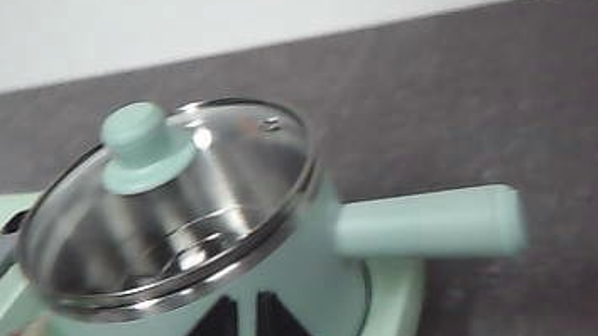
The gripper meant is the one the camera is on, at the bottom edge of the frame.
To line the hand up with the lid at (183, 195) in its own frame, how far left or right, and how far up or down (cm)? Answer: Move 2.9 centimetres to the left and 8.7 centimetres down.
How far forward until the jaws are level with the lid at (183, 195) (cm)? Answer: Close to 22.9 centimetres.
